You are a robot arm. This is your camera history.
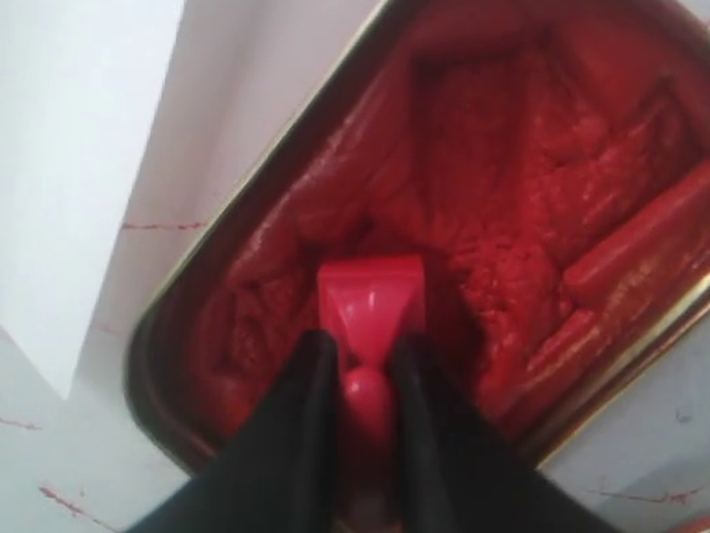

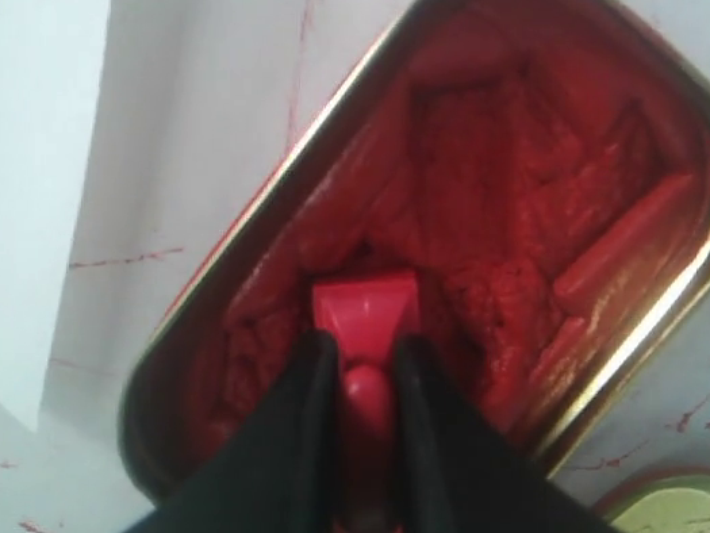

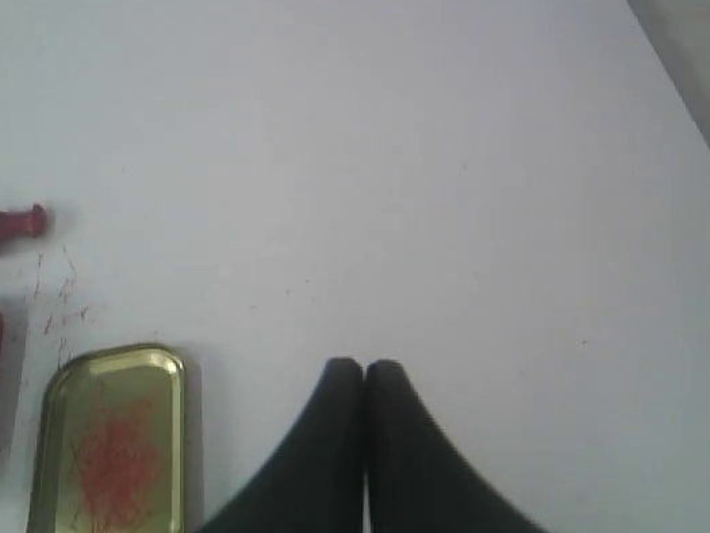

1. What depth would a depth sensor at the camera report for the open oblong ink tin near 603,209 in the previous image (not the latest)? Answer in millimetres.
Approximately 143 millimetres.
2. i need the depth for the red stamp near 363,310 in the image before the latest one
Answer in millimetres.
About 114 millimetres from the camera.
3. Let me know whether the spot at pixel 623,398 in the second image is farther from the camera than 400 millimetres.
no
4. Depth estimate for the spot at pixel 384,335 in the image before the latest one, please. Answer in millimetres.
The camera is 113 millimetres from the spot at pixel 384,335 in the image before the latest one.
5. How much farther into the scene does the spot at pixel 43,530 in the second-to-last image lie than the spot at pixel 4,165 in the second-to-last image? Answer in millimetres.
The gap is 28 millimetres.
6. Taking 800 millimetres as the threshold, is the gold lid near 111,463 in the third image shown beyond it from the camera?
no
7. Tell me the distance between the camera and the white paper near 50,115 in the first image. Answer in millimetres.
Its depth is about 149 millimetres.
